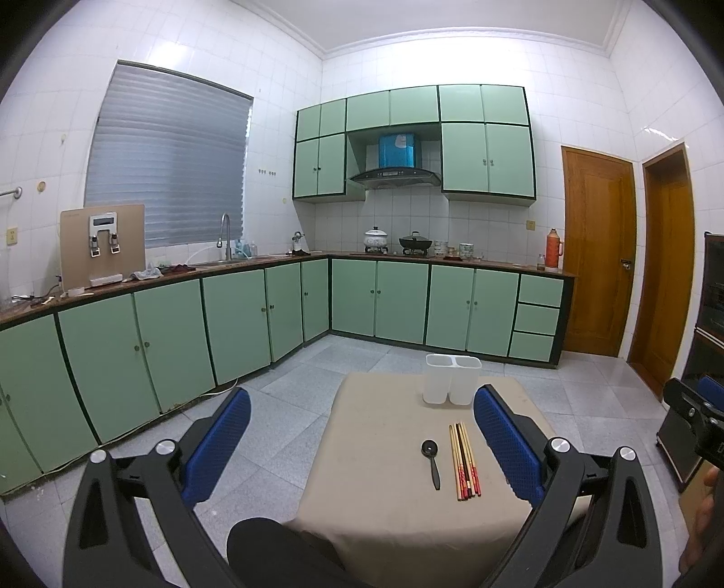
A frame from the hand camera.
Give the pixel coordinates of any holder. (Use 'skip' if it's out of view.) [451, 379]
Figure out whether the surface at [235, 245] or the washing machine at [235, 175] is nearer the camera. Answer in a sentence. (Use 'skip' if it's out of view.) skip
